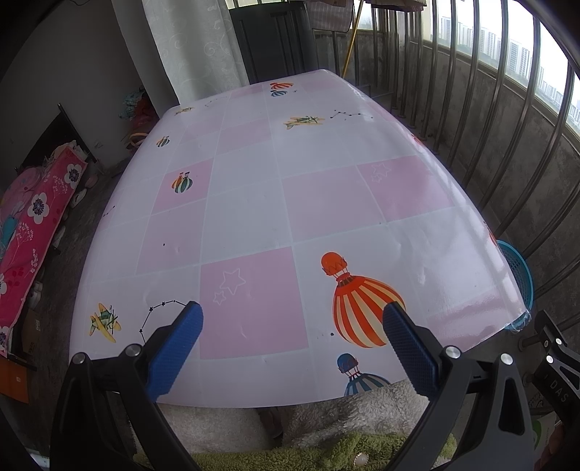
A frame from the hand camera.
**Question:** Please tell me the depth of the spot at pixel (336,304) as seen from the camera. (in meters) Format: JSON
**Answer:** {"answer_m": 0.171}

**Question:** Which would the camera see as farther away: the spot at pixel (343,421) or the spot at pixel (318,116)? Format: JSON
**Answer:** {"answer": "spot at pixel (318,116)"}

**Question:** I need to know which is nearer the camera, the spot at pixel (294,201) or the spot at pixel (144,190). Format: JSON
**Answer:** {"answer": "spot at pixel (294,201)"}

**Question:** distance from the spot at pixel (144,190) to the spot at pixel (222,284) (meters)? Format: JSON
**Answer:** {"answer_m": 0.240}

